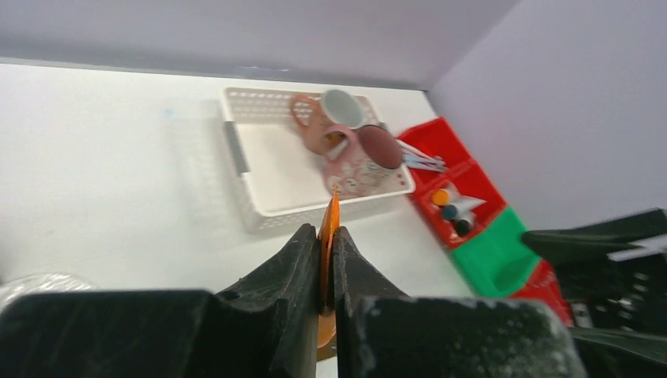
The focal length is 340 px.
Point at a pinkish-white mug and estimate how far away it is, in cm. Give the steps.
Pixel: (364, 159)
Edges: (326, 161), (401, 161)
Apparent size = 401 - 326 = 75 px
Actual size ≈ 12.3 cm
Distance from the camera = focal length · actual size / apparent size = 340 · 12.3 / 75 = 55.8 cm
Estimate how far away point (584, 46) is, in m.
0.677
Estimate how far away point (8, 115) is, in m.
0.401
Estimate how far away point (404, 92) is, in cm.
87.9
